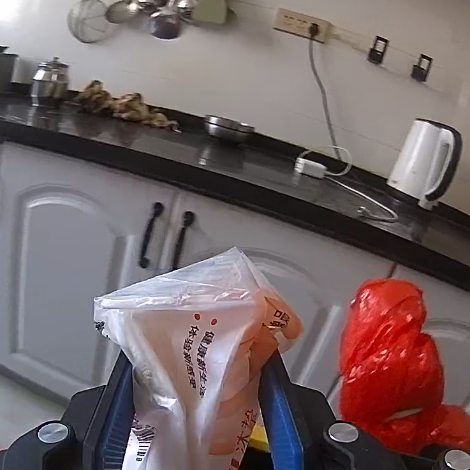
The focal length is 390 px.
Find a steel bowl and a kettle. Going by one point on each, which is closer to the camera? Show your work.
Steel bowl: pixel (226, 130), depth ≈ 97.8 cm
Kettle: pixel (425, 167), depth ≈ 83.6 cm
Comparison: 83.6 < 97.8
Answer: kettle
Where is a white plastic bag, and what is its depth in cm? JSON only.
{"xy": [198, 331], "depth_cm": 9.8}
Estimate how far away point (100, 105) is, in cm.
102.4
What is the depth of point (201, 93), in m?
1.103
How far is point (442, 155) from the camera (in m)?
0.794
